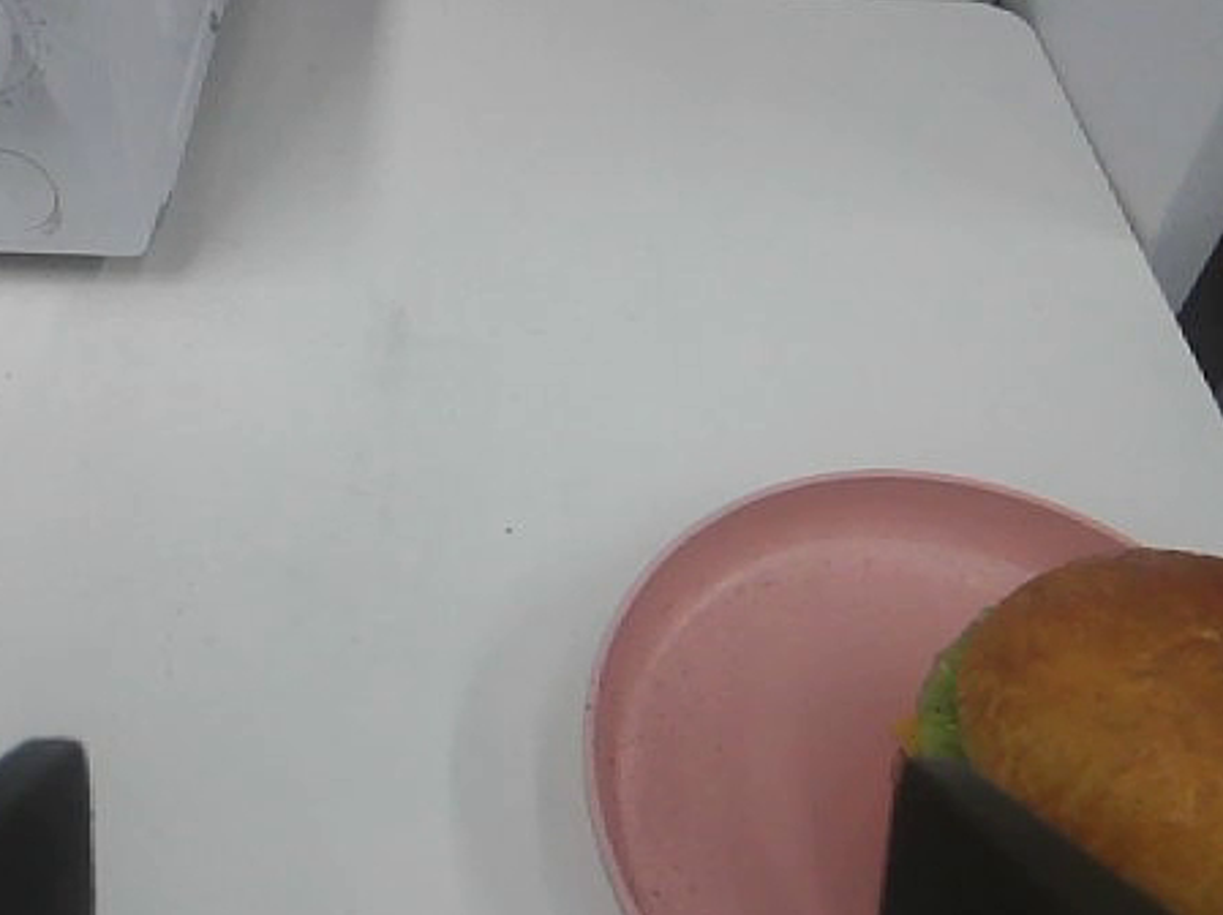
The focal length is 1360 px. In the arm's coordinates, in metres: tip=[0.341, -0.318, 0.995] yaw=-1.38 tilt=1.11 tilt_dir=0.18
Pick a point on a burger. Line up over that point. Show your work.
Burger: at (1172, 733)
Going straight down, the gripper lands: below the picture
Gap right in the picture ≈ 0.155 m
Gap up in the picture ≈ 0.105 m
Picture right, in the arm's axes = (cos(yaw), sin(yaw)) = (cos(-1.38), sin(-1.38)) = (0.190, -0.982)
Picture up, in the arm's axes = (-sin(yaw), cos(yaw)) = (0.982, 0.190)
Move = gap right × picture right + gap up × picture up = 0.155 × (0.190, -0.982) + 0.105 × (0.982, 0.190) = (0.133, -0.132) m
Goal = tip + move = (0.341, -0.318) + (0.133, -0.132) = (0.474, -0.450) m
Distance to move = √(0.133² + (-0.132)²) = 0.187 m
Lined up before the move (within 0.02 m)? 0.187 ≥ 0.02, so no
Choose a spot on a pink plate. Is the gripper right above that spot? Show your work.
Pink plate: at (764, 706)
Going straight down, the gripper lands: below the picture
Gap right in the picture ≈ 0.093 m
Gap up in the picture ≈ 0.168 m
Picture right, in the arm's axes = (cos(yaw), sin(yaw)) = (cos(-1.38), sin(-1.38)) = (0.190, -0.982)
Picture up, in the arm's axes = (-sin(yaw), cos(yaw)) = (0.982, 0.190)
Move = gap right × picture right + gap up × picture up = 0.093 × (0.190, -0.982) + 0.168 × (0.982, 0.190) = (0.183, -0.059) m
Goal = tip + move = (0.341, -0.318) + (0.183, -0.059) = (0.524, -0.377) m
Distance to move = √(0.183² + (-0.059)²) = 0.192 m
Lined up (within 0.02 m)? 0.192 ≥ 0.02, so no
